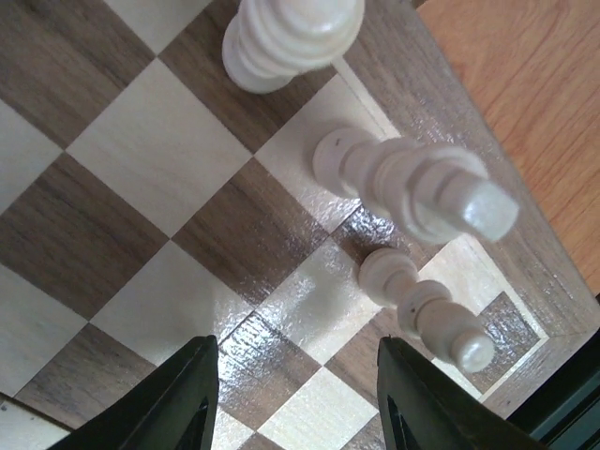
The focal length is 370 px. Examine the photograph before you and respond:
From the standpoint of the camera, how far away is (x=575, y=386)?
0.190 meters

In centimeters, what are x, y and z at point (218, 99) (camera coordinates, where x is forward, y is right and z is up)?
(8.6, -1.8, 3.0)

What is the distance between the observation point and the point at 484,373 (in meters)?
0.134

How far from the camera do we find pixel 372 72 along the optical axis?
0.093 m

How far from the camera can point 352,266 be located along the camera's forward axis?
10.8 centimetres

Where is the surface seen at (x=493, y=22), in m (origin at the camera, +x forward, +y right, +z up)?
(0.123, 0.067, 0.070)

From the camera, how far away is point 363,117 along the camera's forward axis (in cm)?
9.6

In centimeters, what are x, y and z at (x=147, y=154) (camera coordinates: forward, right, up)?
(8.6, -3.5, 1.7)

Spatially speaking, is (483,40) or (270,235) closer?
(270,235)

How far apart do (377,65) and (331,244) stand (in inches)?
1.91

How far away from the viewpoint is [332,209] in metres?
0.101

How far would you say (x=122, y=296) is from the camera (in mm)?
93

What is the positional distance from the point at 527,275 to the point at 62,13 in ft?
0.493

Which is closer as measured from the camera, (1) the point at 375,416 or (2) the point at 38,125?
(2) the point at 38,125

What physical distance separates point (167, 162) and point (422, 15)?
93 millimetres

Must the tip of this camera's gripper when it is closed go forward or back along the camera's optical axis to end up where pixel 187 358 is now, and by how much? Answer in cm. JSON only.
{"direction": "back", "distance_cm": 1.7}

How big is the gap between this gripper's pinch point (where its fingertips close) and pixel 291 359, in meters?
0.017

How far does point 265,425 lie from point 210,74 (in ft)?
0.339

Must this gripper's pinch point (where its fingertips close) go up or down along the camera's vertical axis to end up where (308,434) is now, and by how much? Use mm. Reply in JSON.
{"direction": "down", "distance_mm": 35}

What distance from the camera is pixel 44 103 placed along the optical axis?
78 mm

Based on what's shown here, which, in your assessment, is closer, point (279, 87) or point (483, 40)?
point (279, 87)

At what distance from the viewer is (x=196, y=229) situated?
0.093 metres

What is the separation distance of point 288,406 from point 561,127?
145 mm

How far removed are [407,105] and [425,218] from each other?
5.5 centimetres

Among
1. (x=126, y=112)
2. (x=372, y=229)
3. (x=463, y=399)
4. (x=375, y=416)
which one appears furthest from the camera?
(x=375, y=416)

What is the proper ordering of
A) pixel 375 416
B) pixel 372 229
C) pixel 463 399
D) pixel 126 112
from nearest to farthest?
pixel 463 399 < pixel 126 112 < pixel 372 229 < pixel 375 416

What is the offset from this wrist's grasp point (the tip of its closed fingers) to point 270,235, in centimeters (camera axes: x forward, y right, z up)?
(0.4, -0.8, 3.2)
